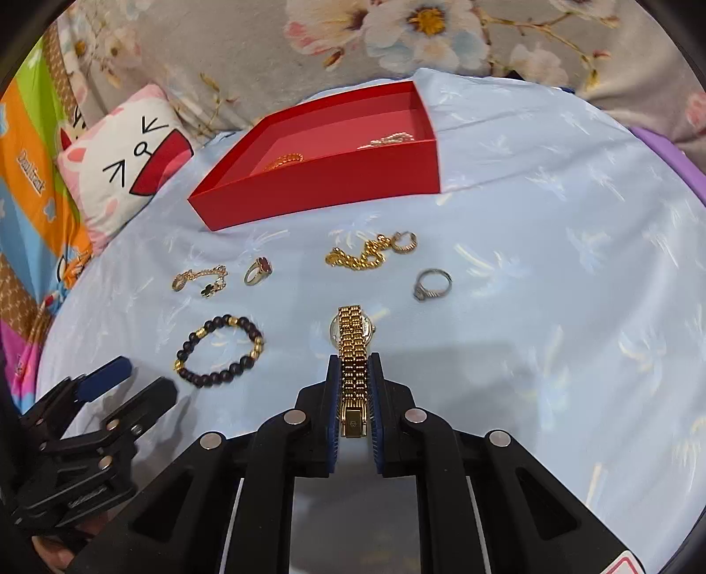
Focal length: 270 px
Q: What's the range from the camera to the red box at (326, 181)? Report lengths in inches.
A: 8.2 in
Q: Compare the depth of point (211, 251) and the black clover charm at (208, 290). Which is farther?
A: Point (211, 251)
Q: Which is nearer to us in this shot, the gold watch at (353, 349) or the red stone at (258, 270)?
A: The gold watch
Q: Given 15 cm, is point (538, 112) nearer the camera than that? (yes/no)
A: No
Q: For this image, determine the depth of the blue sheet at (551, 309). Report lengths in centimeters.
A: 12.3 cm
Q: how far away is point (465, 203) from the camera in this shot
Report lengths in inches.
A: 7.4 in
